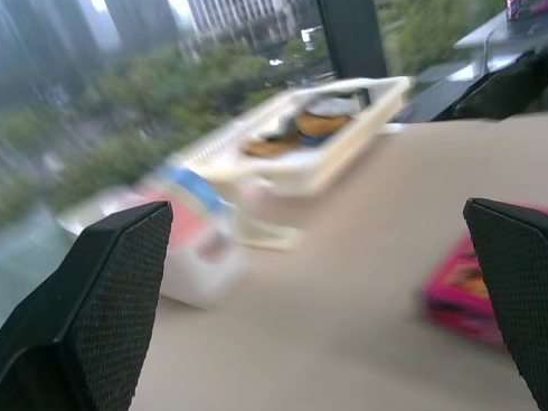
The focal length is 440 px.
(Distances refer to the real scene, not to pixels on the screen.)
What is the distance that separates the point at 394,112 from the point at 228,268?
0.367 meters

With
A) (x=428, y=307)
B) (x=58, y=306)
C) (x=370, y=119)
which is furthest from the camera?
(x=370, y=119)

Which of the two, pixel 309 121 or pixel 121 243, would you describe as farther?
pixel 309 121

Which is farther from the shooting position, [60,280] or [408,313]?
[408,313]

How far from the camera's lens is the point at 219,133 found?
0.656m

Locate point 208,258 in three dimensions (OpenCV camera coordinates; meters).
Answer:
(-0.064, 0.052, 0.438)

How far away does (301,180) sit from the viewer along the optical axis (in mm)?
518

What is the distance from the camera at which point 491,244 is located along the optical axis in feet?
0.309

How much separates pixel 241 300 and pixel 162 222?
1.042 ft

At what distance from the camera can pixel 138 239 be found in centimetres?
8.1

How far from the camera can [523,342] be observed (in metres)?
0.082

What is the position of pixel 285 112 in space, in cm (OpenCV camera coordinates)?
(1.8, -14.2, 67.0)

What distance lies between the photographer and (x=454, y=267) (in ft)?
1.069

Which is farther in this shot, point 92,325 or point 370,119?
point 370,119

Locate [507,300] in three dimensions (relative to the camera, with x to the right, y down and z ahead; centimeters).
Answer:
(4.7, 1.9, 8.9)

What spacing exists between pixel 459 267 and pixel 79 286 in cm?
30.8

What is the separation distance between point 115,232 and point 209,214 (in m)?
0.402

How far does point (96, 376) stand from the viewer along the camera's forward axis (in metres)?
0.065

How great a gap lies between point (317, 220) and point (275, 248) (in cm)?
5.8

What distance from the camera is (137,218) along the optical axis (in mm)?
84

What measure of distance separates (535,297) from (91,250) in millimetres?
77

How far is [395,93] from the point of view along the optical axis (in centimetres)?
64.0

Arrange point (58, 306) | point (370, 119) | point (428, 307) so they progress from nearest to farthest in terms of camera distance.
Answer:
point (58, 306)
point (428, 307)
point (370, 119)
